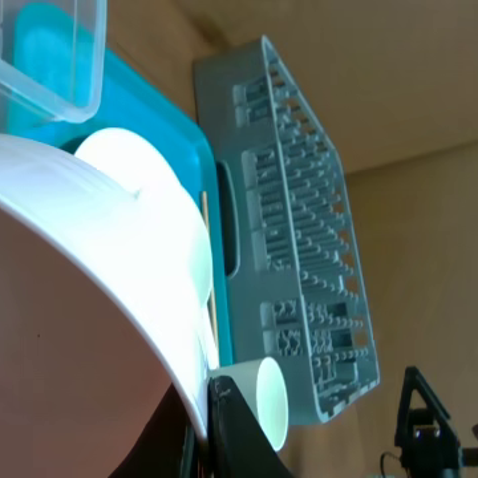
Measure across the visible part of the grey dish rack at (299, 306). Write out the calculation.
True span ≈ 46.9 cm
Edge pixels: (248, 44), (317, 423)
Span in pixels = √((317 - 248)² + (423 - 44)²) = 385 px
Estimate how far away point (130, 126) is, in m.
0.419
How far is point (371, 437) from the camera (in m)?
1.084
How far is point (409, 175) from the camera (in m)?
1.145
